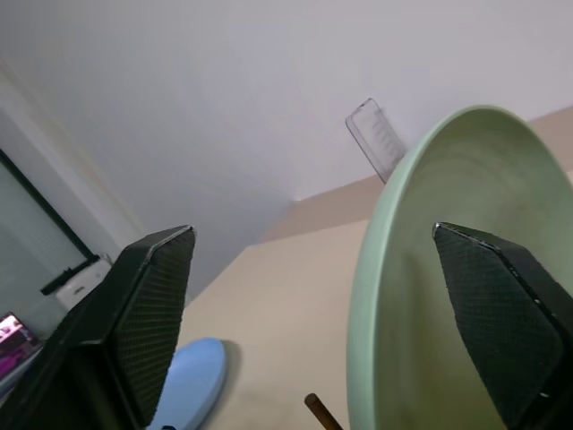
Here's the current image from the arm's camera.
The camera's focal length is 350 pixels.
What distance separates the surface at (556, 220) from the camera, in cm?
16.6
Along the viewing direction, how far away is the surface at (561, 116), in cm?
48.6
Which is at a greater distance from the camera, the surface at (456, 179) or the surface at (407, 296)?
surface at (456, 179)
